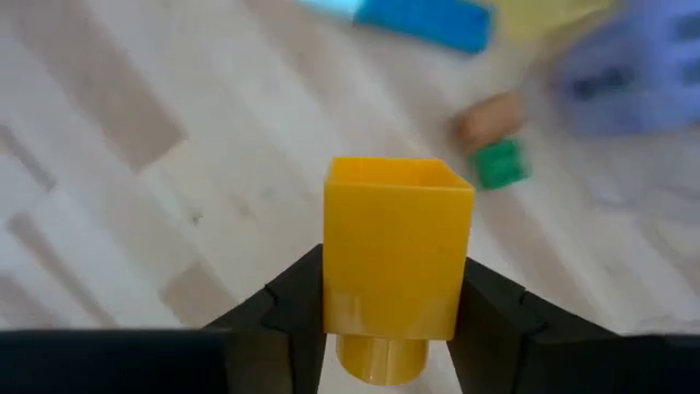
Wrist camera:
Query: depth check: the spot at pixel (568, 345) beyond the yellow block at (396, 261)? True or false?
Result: False.
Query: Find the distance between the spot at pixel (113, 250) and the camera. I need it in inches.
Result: About 9.7 inches.
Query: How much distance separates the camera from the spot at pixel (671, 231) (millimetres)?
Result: About 297 millimetres.
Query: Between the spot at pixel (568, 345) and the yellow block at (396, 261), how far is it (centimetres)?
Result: About 3.6 centimetres.
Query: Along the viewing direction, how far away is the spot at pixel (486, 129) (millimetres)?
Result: About 246 millimetres.
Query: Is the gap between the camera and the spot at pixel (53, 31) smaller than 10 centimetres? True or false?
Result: False.
